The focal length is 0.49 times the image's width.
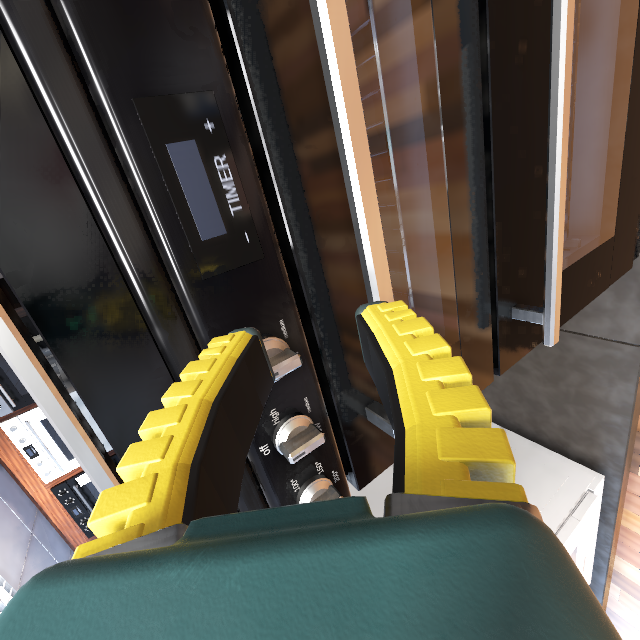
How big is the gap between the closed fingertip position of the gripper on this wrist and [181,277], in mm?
101

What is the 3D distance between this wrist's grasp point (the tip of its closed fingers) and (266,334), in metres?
0.096

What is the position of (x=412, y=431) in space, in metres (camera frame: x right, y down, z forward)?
(0.020, 0.024, 0.072)

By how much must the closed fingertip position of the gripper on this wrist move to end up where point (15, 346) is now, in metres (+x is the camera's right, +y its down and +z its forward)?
(-0.138, -0.001, 0.012)

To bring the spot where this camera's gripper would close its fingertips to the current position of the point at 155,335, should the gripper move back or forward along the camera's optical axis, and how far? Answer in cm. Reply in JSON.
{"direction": "forward", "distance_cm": 6.0}

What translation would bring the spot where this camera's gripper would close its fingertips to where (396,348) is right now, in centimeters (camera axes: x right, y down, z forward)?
(2.6, -0.4, -3.9)

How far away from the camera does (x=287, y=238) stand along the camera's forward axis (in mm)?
230

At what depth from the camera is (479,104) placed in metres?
0.302

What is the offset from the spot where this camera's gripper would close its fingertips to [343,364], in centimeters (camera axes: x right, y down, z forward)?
(2.3, 2.5, 13.9)

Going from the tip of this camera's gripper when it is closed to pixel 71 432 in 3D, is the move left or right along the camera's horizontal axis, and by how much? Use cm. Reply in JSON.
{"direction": "left", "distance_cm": 12.6}

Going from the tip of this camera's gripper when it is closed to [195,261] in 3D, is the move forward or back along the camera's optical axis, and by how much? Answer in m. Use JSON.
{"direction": "forward", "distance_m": 0.054}

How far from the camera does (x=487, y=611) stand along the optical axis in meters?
0.034

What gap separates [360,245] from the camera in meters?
0.209

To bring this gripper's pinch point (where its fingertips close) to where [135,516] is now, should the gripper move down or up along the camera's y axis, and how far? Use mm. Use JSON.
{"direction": "down", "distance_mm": 27}

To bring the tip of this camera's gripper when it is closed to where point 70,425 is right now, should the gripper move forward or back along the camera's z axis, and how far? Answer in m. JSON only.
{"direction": "forward", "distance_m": 0.031}

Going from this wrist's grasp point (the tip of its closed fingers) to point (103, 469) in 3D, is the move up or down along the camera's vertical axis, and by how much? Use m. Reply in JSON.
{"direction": "down", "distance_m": 0.070}

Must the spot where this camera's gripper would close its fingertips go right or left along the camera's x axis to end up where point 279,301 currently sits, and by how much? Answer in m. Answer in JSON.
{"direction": "left", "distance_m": 0.025}

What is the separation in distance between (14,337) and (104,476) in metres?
0.088

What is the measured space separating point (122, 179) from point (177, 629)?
194mm
